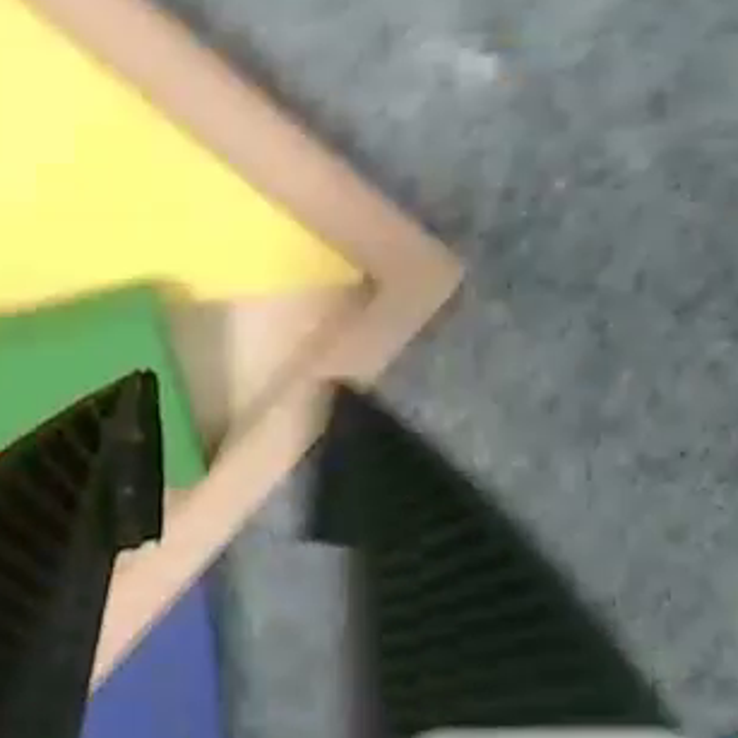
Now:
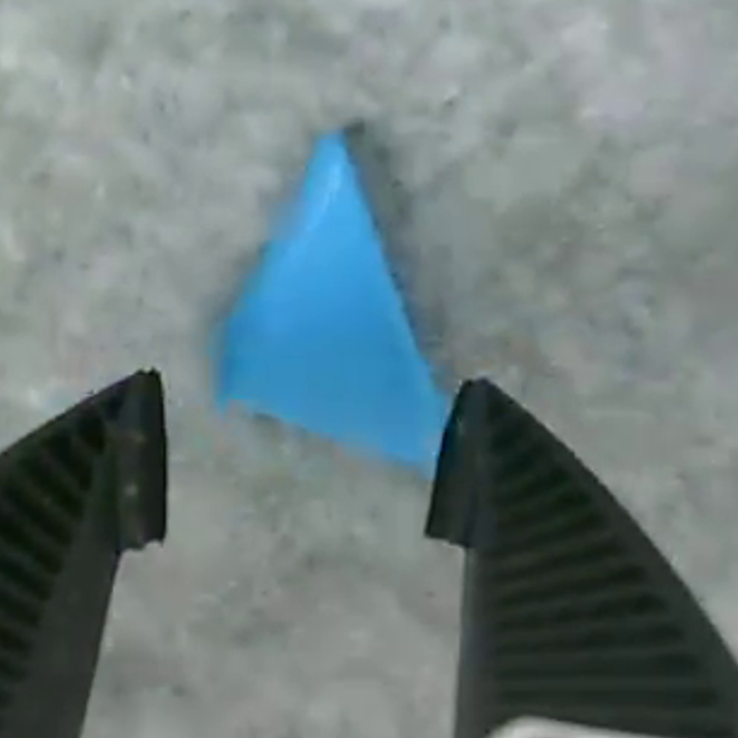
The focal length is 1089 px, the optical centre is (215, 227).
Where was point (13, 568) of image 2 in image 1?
on the gripper
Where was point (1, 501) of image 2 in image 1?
on the gripper
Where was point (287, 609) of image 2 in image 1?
out of view
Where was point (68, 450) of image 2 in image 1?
on the gripper
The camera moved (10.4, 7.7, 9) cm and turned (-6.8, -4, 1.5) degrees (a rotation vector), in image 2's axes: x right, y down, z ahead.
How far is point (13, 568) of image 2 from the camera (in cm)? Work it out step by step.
Match in image 1: it moves with the camera, so can't triangulate
Depth by eye ≈ 9.6 cm
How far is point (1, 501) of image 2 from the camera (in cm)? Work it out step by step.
Match in image 1: it moves with the camera, so can't triangulate
Depth by eye ≈ 10.3 cm
